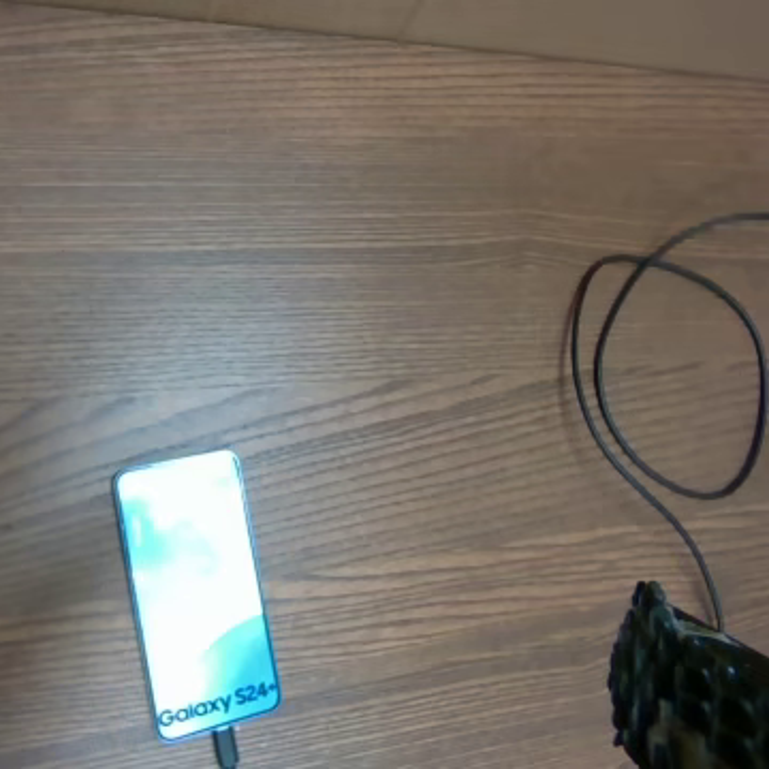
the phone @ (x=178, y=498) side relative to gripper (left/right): left
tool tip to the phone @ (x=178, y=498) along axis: 11 in
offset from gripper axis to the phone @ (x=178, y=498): 3 in left; 7 in down
